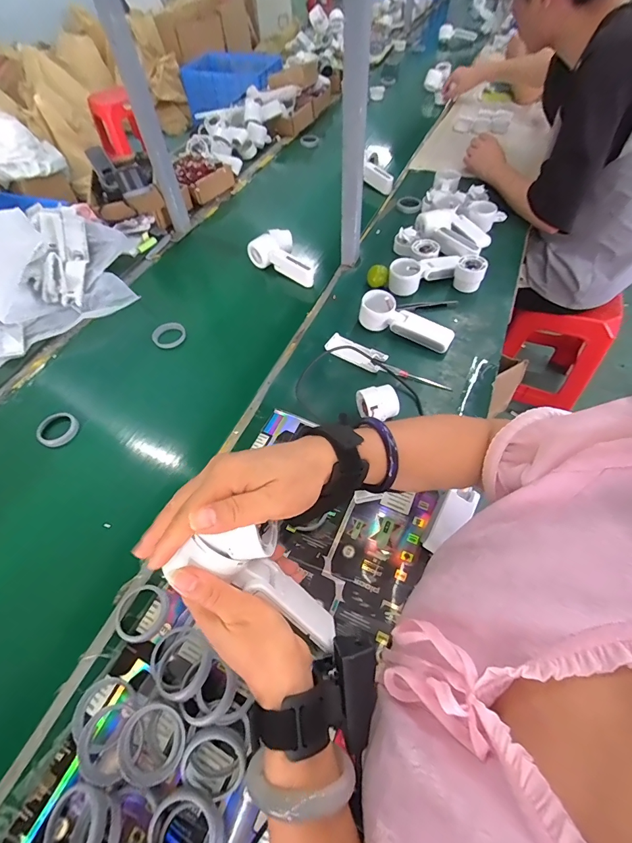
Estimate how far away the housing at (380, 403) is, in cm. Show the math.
Opposite edges: (356, 403), (399, 403)
Real size ≈ 6.5 cm
Size in pixels = 399 - 356 = 43 px
Focal length ≈ 380 px
Distance from the camera = focal length × real size / size in pixels = 380 × 6.5 / 43 = 57.4 cm
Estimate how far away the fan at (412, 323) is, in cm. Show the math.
Opposite edges: (360, 302), (449, 347)
Real size ≈ 17.4 cm
Size in pixels = √((449 - 360)² + (347 - 302)²) = 100 px
Distance from the camera = focal length × real size / size in pixels = 380 × 17.4 / 100 = 66.1 cm
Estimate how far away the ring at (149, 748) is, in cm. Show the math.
Opposite edges: (150, 703), (150, 788)
Real size ≈ 8.0 cm
Size in pixels = 788 - 703 = 85 px
Distance from the camera = focal length × real size / size in pixels = 380 × 8.0 / 85 = 35.8 cm
